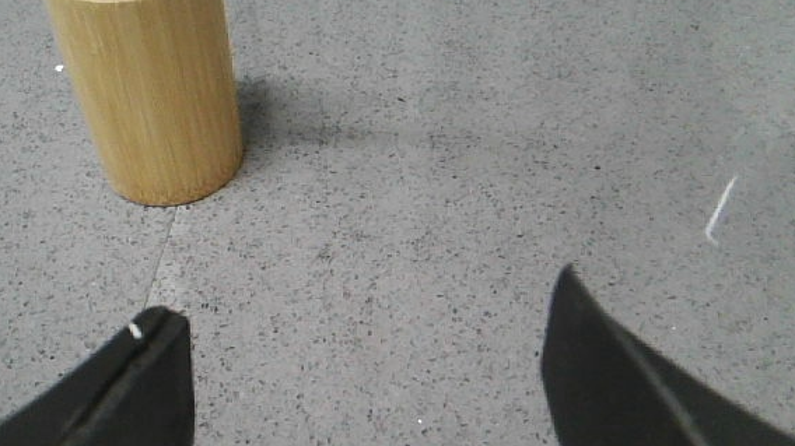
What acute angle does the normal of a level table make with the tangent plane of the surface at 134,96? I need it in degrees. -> 1°
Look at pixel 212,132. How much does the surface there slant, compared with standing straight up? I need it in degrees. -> 2°
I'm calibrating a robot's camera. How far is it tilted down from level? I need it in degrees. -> 50°
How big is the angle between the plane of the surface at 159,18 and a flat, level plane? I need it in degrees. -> 90°
